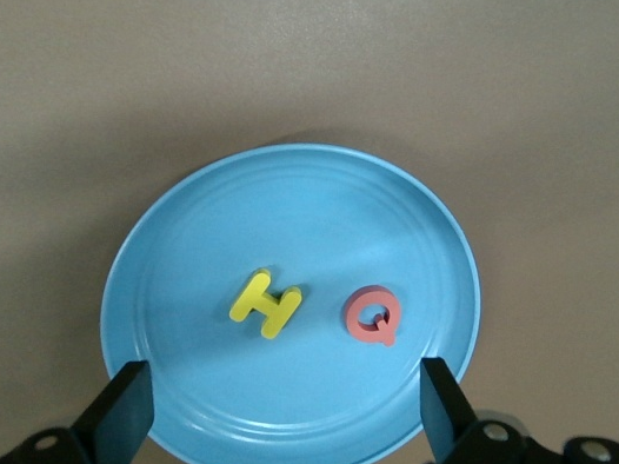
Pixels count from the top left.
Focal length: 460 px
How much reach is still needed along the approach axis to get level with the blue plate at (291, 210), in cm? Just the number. 8.2
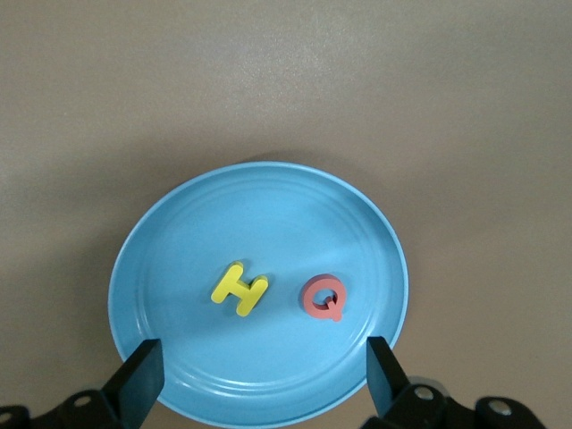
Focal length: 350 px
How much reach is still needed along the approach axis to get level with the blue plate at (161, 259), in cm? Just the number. 6.8
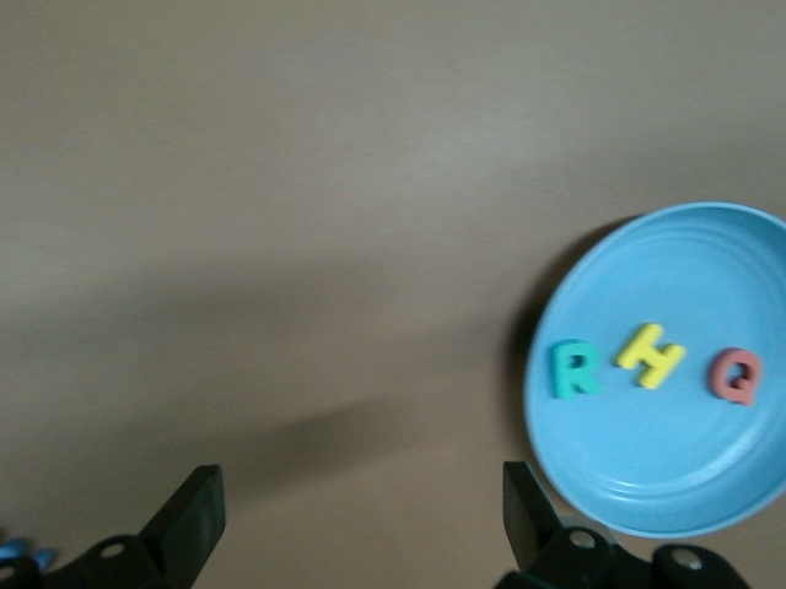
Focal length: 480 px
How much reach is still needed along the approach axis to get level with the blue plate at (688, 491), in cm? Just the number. 12.0
